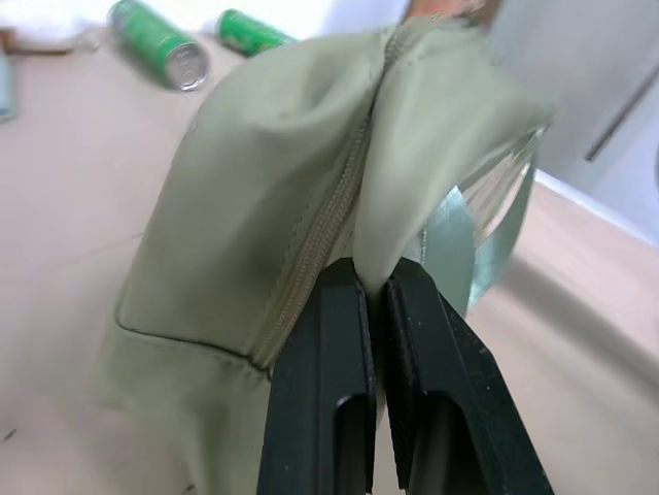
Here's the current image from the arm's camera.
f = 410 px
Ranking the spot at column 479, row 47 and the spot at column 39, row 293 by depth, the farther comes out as the spot at column 39, row 293.
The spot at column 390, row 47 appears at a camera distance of 10 cm.
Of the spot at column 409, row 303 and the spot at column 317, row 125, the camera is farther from the spot at column 317, row 125.
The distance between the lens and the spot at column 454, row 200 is 11 cm.
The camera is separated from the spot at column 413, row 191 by 8 cm.
